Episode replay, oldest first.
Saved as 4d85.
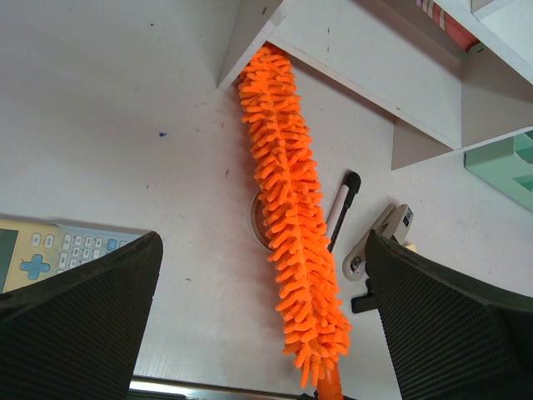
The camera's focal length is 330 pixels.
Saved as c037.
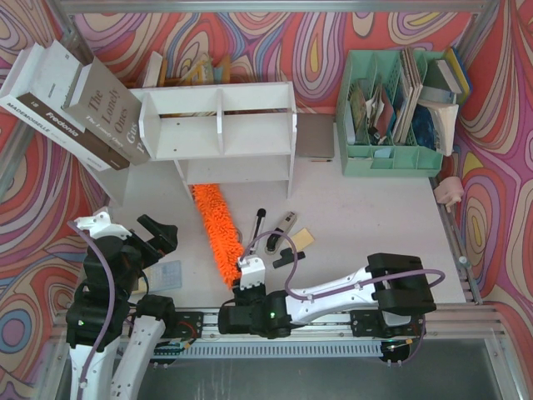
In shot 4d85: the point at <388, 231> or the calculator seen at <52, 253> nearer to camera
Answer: the calculator seen at <52, 253>
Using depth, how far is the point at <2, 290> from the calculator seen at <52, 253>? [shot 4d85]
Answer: roughly 4.5 centimetres
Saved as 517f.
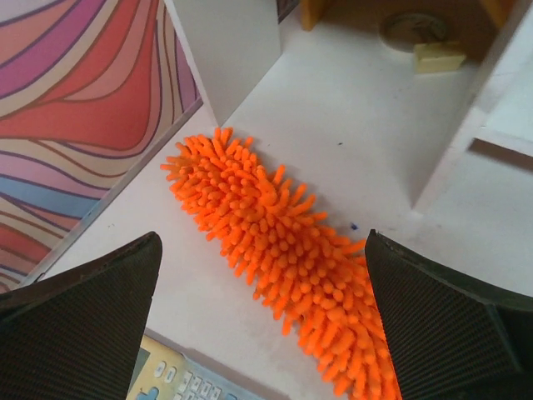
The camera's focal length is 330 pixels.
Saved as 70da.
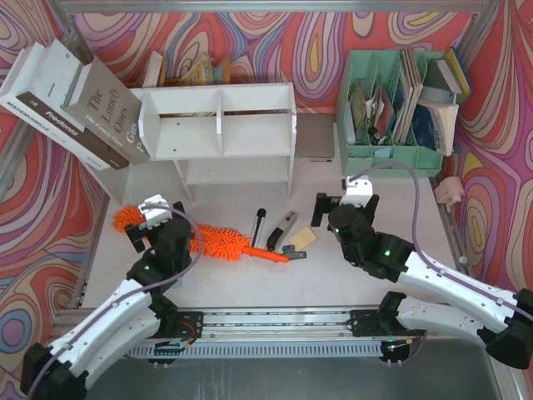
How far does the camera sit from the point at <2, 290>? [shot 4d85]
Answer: roughly 27.1 centimetres
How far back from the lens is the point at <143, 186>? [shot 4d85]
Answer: roughly 35.6 centimetres
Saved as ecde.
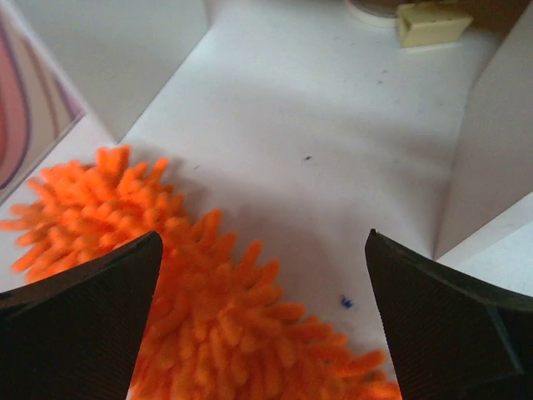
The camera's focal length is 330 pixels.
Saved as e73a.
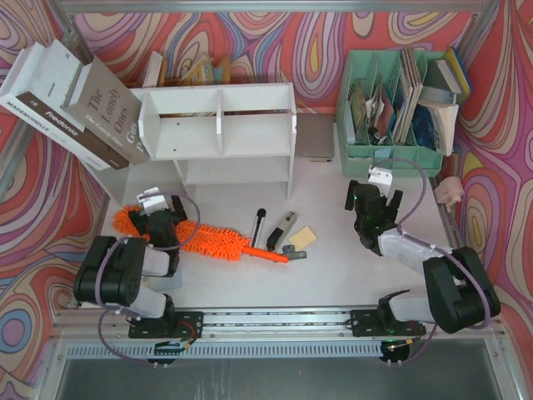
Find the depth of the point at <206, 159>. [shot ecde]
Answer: roughly 23.8 centimetres
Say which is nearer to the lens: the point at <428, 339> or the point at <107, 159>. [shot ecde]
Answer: the point at <428, 339>
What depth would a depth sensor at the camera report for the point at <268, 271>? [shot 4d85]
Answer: roughly 40.9 centimetres
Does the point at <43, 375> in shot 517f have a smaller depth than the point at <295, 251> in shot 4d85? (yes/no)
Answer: yes
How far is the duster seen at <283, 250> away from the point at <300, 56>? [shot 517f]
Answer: roughly 29.9 centimetres
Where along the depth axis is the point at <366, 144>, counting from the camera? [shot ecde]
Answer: roughly 23.7 centimetres
